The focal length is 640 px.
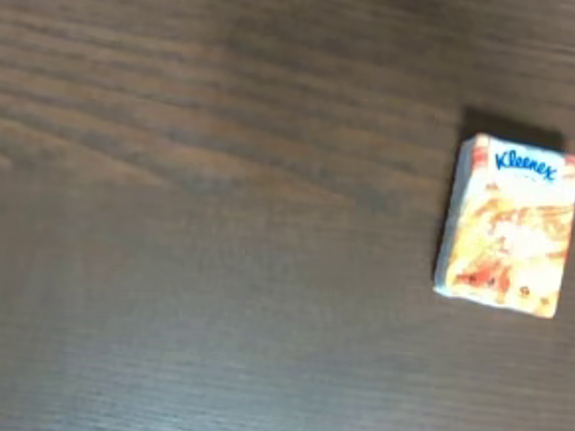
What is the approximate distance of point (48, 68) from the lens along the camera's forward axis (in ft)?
1.03

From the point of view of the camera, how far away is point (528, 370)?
305mm

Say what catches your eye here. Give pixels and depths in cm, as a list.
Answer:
- Kleenex pack [512,224]: 28.1 cm

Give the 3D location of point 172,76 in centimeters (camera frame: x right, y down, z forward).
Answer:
(-5.4, -6.6, 31.5)

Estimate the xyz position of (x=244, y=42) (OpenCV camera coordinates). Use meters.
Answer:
(-0.020, -0.083, 0.317)

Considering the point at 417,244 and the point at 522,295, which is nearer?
the point at 522,295

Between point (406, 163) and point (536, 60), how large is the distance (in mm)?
84

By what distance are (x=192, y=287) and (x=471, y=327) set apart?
13.6cm

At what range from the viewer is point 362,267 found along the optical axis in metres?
0.31

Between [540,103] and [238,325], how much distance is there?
0.18m

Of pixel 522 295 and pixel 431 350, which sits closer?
pixel 522 295

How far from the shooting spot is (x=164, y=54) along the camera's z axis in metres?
0.32

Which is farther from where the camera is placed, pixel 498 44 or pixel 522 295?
pixel 498 44

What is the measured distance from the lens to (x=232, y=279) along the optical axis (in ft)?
1.00

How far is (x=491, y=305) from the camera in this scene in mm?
308

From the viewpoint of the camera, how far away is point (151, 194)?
309 mm

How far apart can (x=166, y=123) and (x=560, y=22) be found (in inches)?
7.90

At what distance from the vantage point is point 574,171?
28.4 cm
